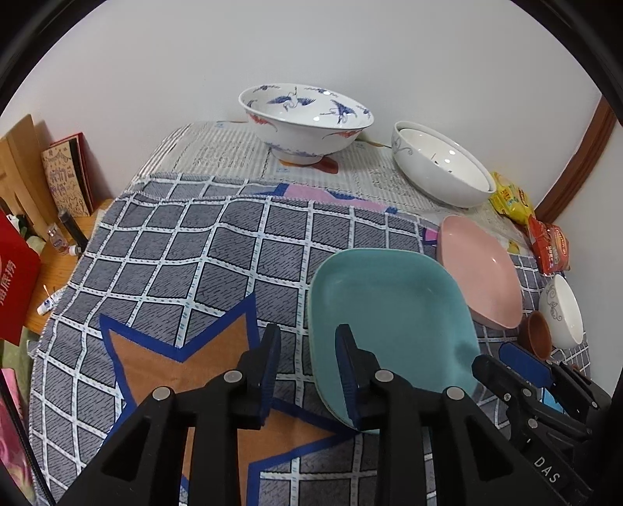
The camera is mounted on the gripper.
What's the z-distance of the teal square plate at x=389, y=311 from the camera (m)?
~0.191 metres

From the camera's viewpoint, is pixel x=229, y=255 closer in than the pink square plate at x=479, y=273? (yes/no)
yes

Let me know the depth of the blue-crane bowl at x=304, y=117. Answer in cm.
~33.1 centimetres

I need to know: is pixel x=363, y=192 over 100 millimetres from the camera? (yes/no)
yes

